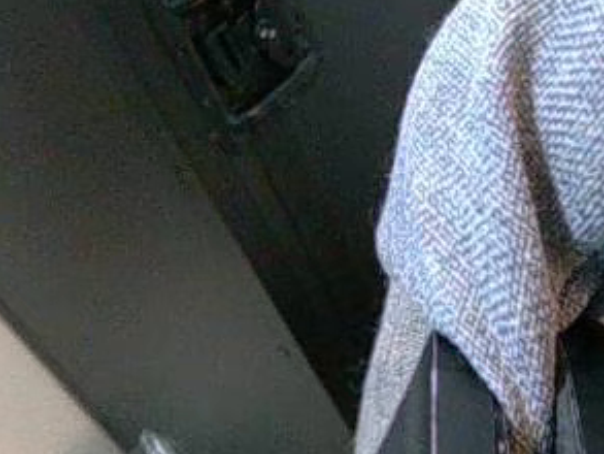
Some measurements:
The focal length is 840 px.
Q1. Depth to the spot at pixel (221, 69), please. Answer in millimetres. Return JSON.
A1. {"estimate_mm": 481}

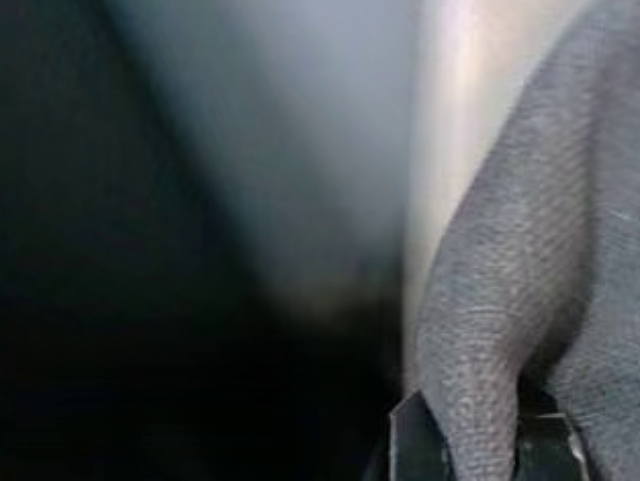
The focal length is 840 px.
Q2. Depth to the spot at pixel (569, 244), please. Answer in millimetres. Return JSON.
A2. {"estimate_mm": 95}

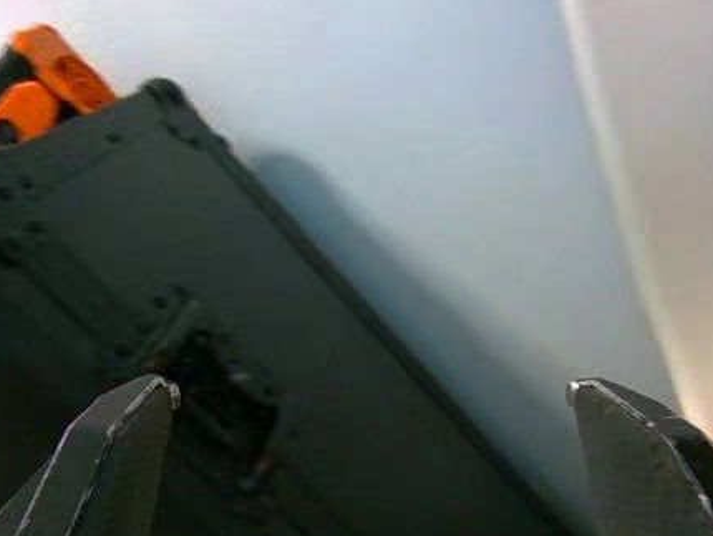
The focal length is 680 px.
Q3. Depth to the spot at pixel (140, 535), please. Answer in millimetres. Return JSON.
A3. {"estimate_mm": 89}

